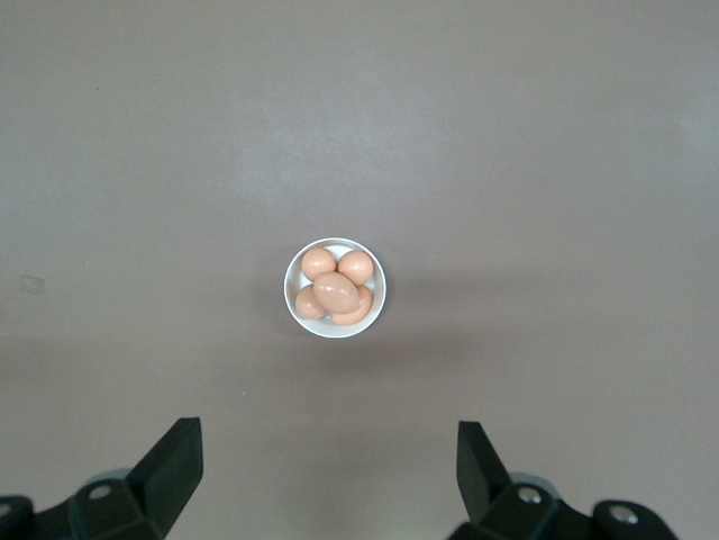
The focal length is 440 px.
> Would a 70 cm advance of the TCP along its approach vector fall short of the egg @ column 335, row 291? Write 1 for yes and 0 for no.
0
